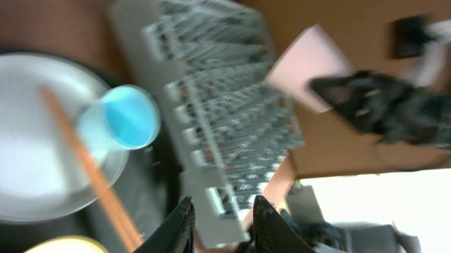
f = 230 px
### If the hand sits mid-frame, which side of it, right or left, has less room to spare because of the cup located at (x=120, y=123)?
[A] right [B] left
B

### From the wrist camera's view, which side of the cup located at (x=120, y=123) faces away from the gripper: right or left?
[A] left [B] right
A

